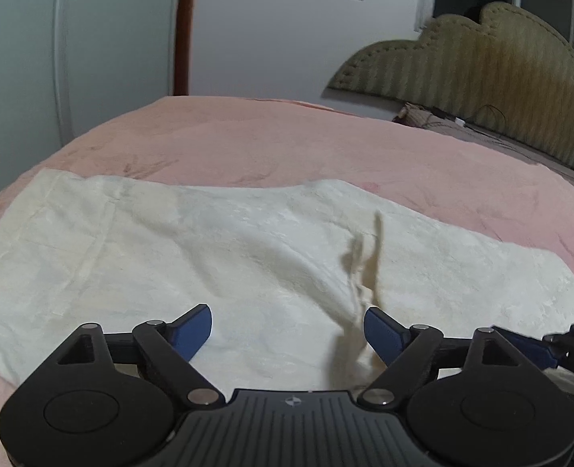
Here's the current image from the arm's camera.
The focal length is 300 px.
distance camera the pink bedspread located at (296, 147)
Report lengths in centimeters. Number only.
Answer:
42.8
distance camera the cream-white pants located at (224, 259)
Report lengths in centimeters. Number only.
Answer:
19.6
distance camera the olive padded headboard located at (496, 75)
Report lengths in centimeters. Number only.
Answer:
108.8
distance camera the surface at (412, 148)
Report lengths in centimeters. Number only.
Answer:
53.0
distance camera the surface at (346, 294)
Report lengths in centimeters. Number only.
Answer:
18.6
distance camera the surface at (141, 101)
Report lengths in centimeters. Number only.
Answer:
107.2
